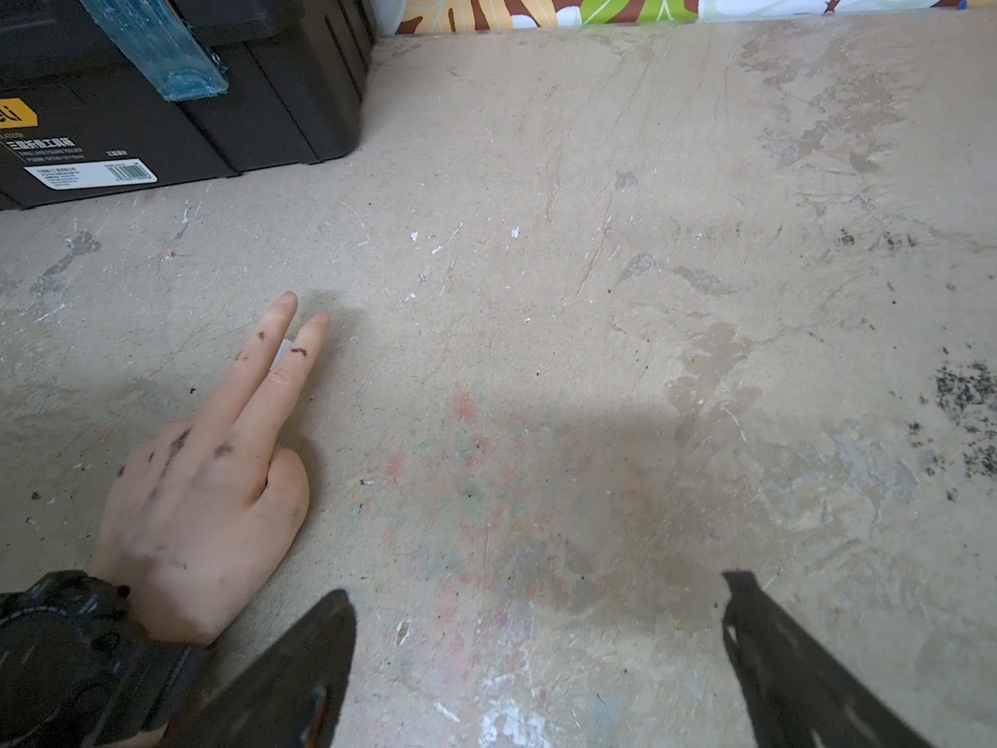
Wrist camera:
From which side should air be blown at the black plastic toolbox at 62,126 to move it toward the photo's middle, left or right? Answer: left
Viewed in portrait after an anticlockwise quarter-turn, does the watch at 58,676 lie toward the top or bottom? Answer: bottom
